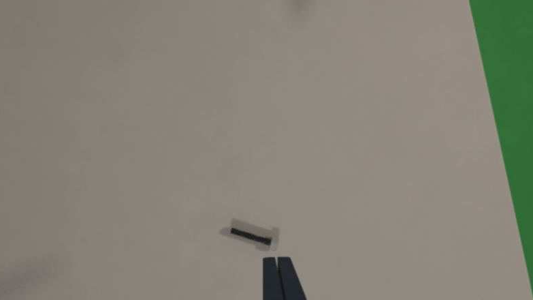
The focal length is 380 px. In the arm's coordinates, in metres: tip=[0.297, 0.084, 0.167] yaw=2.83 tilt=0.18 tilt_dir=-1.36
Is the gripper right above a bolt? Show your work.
Bolt: pixel (257, 238)
Where the gripper would land: (275, 197)
Gap right in the picture ≈ -0.012 m
Gap up in the picture ≈ -0.025 m
Picture right, in the arm's axes = (cos(yaw), sin(yaw)) = (cos(2.83), sin(2.83)) = (-0.952, 0.307)
Picture up, in the arm's axes = (-sin(yaw), cos(yaw)) = (-0.307, -0.952)
Move = gap right × picture right + gap up × picture up = -0.012 × (-0.952, 0.307) + (-0.025) × (-0.307, -0.952) = (0.019, 0.020) m
Goal = tip + move = (0.297, 0.084) + (0.019, 0.020) = (0.316, 0.104) m
Length of the move = √(0.019² + 0.020²) = 0.028 m
Lined up (within 0.02 m)? 0.028 ≥ 0.02, so no
